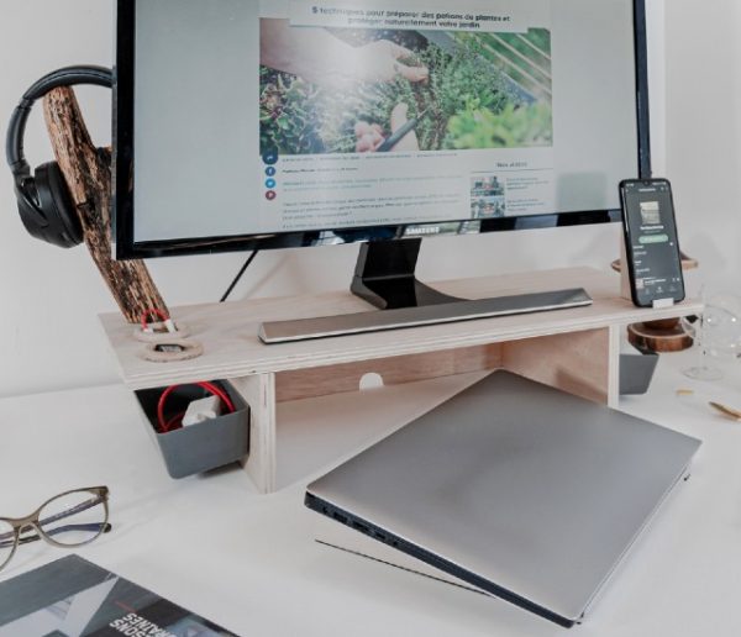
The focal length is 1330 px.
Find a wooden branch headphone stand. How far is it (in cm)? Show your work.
Location: (95, 204)
Endpoints: (53, 90), (140, 320)
Span in pixels = √((140 - 53)² + (320 - 90)²) = 246 px
Physical span ≈ 26.6 cm
Distance from the camera = focal length · physical span / span in pixels = 1330 · 26.6 / 246 = 143.8 cm
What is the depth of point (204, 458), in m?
1.389
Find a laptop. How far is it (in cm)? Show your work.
Location: (513, 490)
Endpoints: (305, 498), (683, 475)
Span in pixels = √((683 - 305)² + (498 - 475)²) = 379 px
Physical span ≈ 36.9 cm
Distance from the camera = focal length · physical span / span in pixels = 1330 · 36.9 / 379 = 129.5 cm
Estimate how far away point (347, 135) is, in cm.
146.0
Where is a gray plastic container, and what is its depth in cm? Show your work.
Location: (198, 436)
Endpoints: (143, 415), (248, 447)
Span in pixels = √((248 - 143)² + (447 - 415)²) = 110 px
Physical span ≈ 11.5 cm
Distance from the camera = focal length · physical span / span in pixels = 1330 · 11.5 / 110 = 139.0 cm
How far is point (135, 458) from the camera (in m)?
1.460
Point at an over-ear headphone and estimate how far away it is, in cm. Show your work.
Location: (48, 177)
Endpoints: (41, 238), (56, 70)
Span in pixels = √((56 - 41)² + (238 - 70)²) = 169 px
Physical span ≈ 18.1 cm
Distance from the camera = focal length · physical span / span in pixels = 1330 · 18.1 / 169 = 142.4 cm
